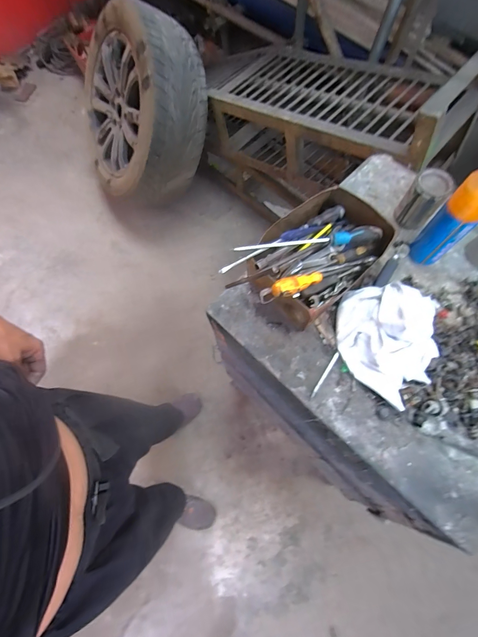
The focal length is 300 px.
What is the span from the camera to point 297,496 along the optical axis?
1.155m

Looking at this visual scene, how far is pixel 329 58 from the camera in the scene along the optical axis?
1221 mm

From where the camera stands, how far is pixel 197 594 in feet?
3.503

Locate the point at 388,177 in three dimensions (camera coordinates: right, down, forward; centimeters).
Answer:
(36.0, -33.8, 72.3)

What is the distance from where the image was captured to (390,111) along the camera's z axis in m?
0.996

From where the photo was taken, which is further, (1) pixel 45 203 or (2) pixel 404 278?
(1) pixel 45 203

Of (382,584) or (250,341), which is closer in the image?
(250,341)

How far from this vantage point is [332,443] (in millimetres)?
622

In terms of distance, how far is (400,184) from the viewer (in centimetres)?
71.4

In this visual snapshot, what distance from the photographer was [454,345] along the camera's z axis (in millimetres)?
575

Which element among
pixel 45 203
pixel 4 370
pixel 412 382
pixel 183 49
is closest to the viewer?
pixel 4 370

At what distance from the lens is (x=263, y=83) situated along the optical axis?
4.029 feet

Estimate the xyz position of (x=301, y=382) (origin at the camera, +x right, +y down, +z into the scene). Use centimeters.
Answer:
(12.0, 12.3, 56.9)

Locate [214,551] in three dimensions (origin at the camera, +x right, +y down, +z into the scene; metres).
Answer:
(-0.091, 0.866, 1.108)

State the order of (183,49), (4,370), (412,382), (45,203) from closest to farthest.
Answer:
(4,370), (412,382), (183,49), (45,203)

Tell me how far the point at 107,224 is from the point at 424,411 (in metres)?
1.618

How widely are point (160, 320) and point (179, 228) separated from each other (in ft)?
1.624

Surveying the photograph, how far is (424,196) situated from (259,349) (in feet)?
1.442

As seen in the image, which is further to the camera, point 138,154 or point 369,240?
point 138,154

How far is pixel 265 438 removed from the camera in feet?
4.018

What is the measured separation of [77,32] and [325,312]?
7.965ft

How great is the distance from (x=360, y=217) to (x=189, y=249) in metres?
1.065

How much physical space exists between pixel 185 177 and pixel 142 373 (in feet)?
2.879
